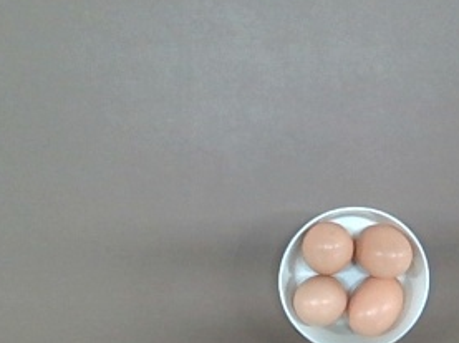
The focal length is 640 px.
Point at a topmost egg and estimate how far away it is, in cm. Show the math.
Pixel: (383, 247)
Endpoints: (357, 251), (411, 251)
Apparent size = 411 - 357 = 54 px
True size ≈ 4.3 cm
Distance from the camera = focal length * true size / apparent size = 640 * 4.3 / 54 = 51.0 cm
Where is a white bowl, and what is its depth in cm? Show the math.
Pixel: (338, 338)
Endpoints: (279, 280), (428, 280)
Apparent size = 428 - 279 = 149 px
True size ≈ 12.1 cm
Distance from the camera = focal length * true size / apparent size = 640 * 12.1 / 149 = 52.0 cm
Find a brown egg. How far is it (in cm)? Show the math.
Pixel: (375, 305)
Endpoints: (376, 279), (376, 335)
Apparent size = 335 - 279 = 56 px
True size ≈ 4.5 cm
Distance from the camera = focal length * true size / apparent size = 640 * 4.5 / 56 = 51.4 cm
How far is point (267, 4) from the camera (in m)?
0.523
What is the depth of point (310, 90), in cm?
53.4
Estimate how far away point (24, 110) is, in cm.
53.3
